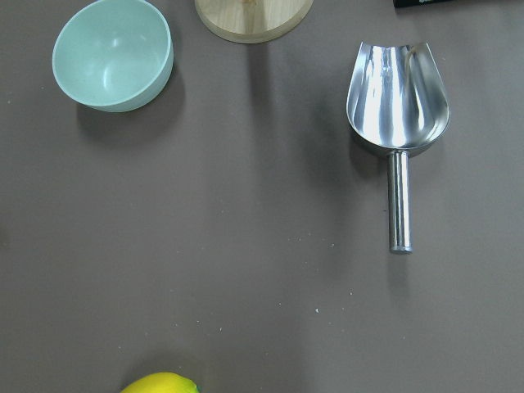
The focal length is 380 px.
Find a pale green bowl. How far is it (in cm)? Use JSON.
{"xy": [113, 49], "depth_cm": 45.9}
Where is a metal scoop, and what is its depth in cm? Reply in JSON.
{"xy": [397, 100], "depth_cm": 38.6}
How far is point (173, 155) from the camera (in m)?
0.43
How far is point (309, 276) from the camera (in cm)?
37.8
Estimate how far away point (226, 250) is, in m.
0.39
